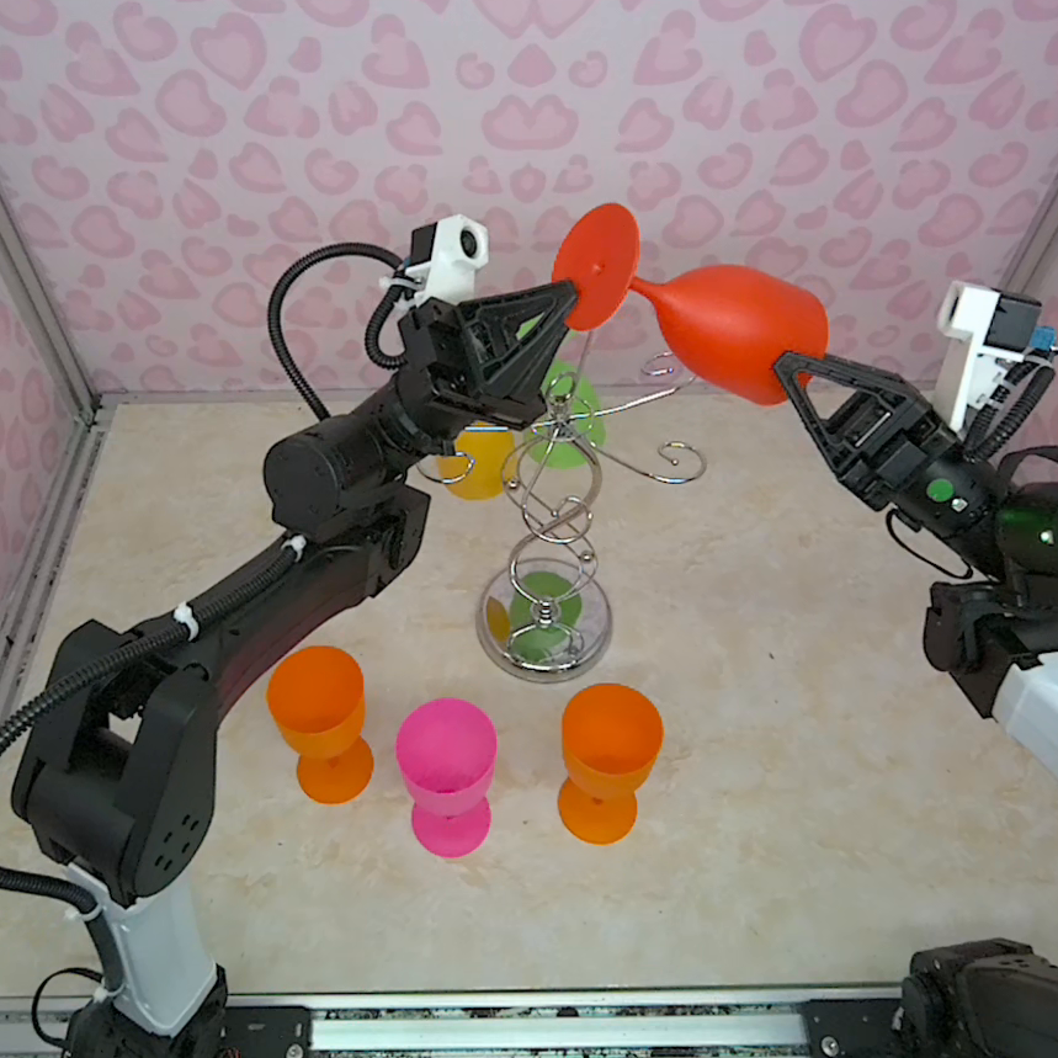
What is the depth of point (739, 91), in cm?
95.7
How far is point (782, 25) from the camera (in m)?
0.91
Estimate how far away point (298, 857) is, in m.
0.85
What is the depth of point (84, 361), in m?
1.21
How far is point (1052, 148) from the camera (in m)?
1.00
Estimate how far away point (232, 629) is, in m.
0.53
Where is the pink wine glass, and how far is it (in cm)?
(450, 779), 73.0 cm
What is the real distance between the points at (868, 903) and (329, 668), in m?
0.53
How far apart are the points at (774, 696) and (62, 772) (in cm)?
70.3
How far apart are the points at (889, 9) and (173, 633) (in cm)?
87.5
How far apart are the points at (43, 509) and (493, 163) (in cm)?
70.7
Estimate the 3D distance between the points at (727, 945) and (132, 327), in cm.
96.4
